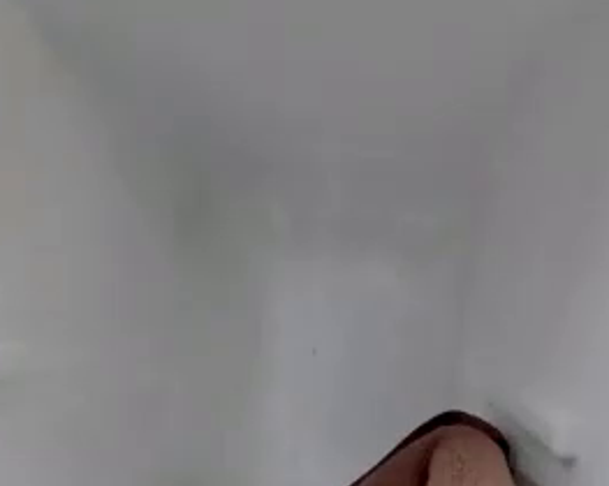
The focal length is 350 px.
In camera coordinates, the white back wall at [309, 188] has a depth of 24.8 cm.
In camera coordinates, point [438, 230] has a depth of 21.7 cm.
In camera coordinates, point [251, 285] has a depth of 24.7 cm.
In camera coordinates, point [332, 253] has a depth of 23.6 cm.
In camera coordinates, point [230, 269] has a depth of 25.2 cm.
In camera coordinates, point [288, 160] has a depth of 25.1 cm.
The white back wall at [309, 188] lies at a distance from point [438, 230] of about 9.1 cm.
